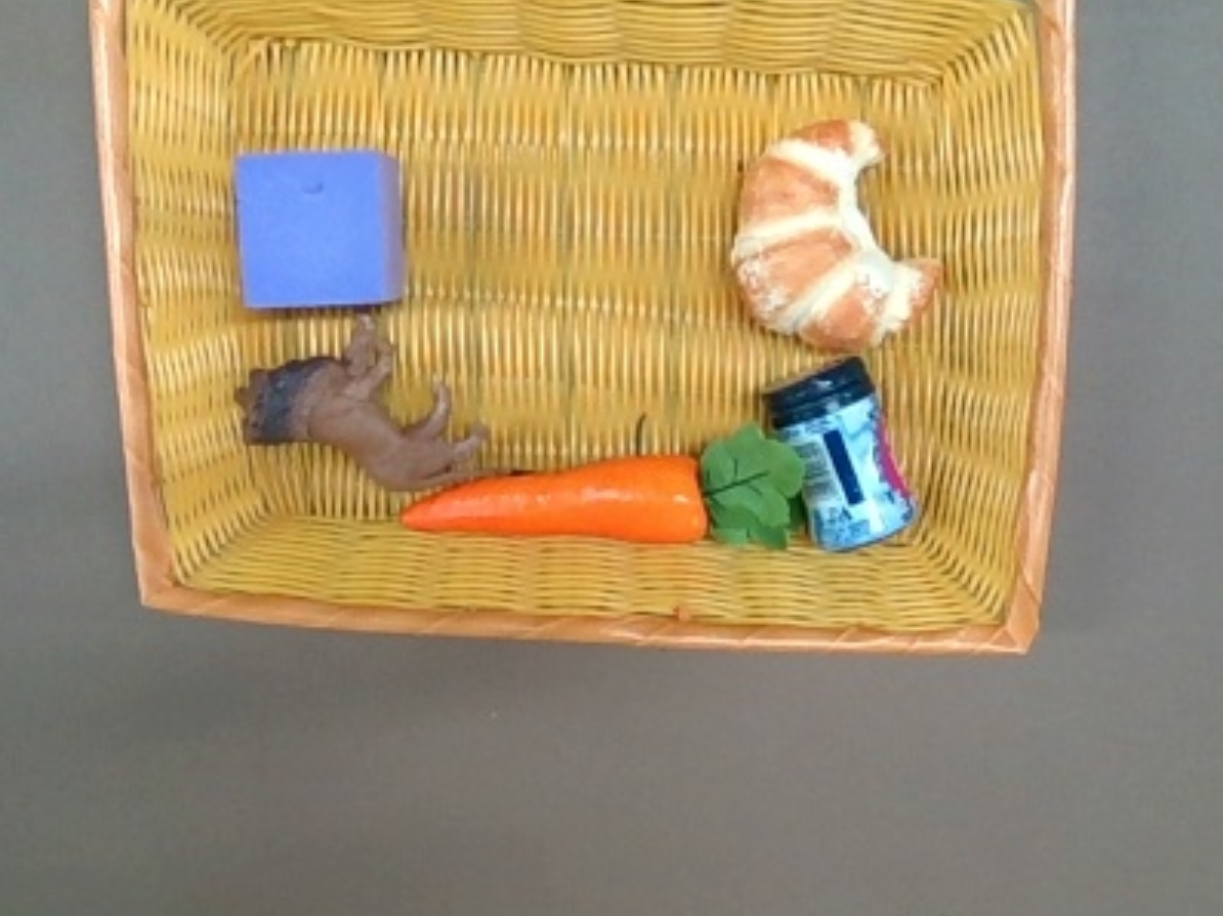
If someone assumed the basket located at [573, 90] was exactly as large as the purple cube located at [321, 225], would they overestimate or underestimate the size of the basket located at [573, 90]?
underestimate
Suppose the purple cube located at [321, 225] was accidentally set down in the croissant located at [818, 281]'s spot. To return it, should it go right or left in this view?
left
